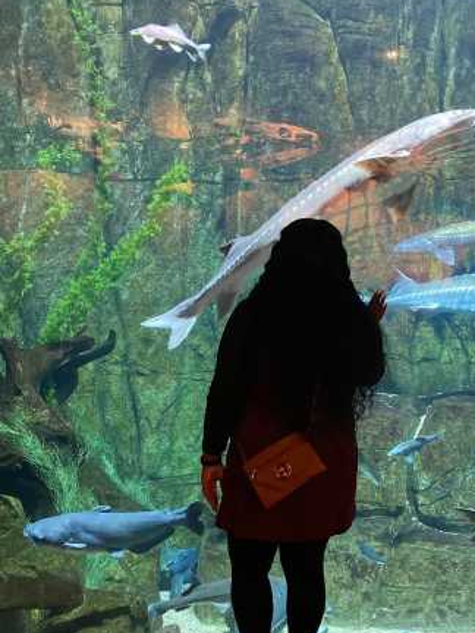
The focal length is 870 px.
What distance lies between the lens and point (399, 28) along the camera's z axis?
35.1 feet

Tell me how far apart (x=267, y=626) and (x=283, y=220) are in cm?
292

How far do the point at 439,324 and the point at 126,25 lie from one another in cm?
481

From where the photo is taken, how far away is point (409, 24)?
10.7 m

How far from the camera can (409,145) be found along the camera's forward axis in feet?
13.1

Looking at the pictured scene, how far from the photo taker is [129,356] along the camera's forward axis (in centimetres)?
909

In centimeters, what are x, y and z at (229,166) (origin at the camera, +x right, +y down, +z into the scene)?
(-8, -158, 929)

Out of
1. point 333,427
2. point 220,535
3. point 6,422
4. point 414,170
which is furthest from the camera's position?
point 220,535

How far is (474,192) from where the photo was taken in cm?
999

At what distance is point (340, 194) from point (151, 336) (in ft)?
16.4

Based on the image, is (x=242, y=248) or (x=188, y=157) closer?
(x=242, y=248)

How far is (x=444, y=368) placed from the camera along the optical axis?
1004cm

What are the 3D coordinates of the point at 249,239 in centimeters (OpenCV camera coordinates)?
(7, -40, 457)

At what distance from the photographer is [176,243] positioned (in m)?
9.20

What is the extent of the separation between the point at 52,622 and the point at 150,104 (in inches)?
223

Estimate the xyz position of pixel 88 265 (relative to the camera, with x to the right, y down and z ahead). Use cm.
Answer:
(-148, -50, 880)

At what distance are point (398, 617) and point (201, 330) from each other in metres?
3.56

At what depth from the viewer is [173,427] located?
904 cm

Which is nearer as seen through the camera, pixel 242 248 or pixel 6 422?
pixel 242 248

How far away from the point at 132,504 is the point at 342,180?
3.63 m

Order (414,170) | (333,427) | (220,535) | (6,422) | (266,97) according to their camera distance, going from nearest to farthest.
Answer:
(333,427) < (414,170) < (6,422) < (220,535) < (266,97)

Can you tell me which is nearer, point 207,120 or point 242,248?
point 242,248

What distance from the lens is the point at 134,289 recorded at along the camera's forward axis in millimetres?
9150
